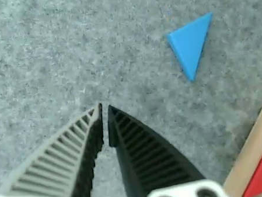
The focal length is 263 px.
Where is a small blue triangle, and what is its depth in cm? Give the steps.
Position in the image: (190, 43)
Endpoints: (166, 37), (203, 47)
Size in the image = sqrt((203 - 166)**2 + (47 - 37)**2) = 38 px
True size ~ 2.6 cm
Distance from the camera = focal length * true size / size in the image = 263 * 2.6 / 38 = 18.0 cm
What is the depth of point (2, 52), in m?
0.174
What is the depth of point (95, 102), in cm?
17.6
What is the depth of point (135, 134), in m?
0.108
